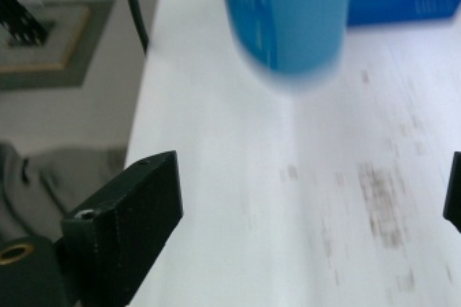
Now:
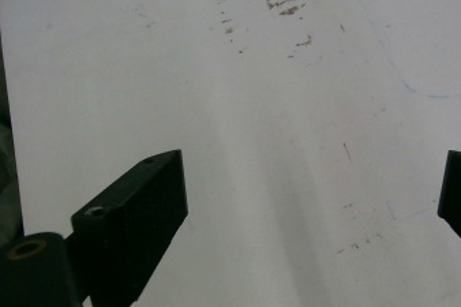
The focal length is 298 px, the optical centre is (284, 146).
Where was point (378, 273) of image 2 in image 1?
out of view
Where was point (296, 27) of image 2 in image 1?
[398, 262]
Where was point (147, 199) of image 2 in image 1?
on the gripper
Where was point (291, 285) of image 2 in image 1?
out of view
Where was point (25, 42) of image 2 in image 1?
hidden
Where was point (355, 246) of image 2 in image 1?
out of view
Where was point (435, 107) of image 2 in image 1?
out of view
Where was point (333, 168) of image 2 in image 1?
out of view
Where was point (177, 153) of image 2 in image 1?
on the gripper
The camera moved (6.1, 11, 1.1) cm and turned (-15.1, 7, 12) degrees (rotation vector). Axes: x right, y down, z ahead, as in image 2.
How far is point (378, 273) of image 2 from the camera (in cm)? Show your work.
Match in image 1: out of view, so can't triangulate
Estimated depth ≈ 19.9 cm
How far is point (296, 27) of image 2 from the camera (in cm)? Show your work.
Match in image 1: (398, 262)
Lens distortion: small
Corrected for the turn = (398, 262) rotated by (15.1, -7, -12) degrees = (365, 156)
Shift in y = 156 − 27 = 129 px
Pixels from centre = 156 − 146 = 10 px
Depth = (focal length × move down − pixels from centre × move ahead) / shift = (298 × 11 − 10 × 1.1) / 129 = (3278 − 11) / 129 = 3267 / 129 = 25.3 cm
